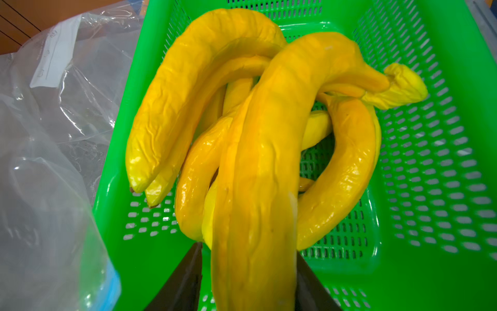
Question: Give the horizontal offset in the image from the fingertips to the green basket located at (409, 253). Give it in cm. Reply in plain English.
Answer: I need to move sideways to line up with the green basket located at (409, 253), and the move is 13.9 cm right.

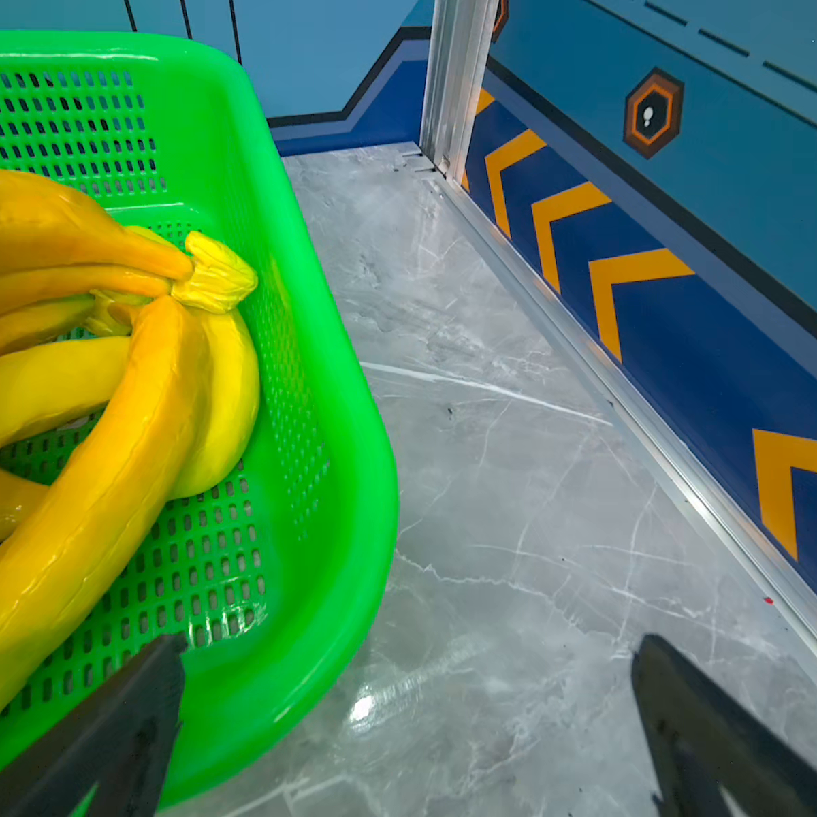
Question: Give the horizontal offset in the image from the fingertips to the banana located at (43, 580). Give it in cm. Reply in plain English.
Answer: I need to move sideways to line up with the banana located at (43, 580), and the move is 12.0 cm left.

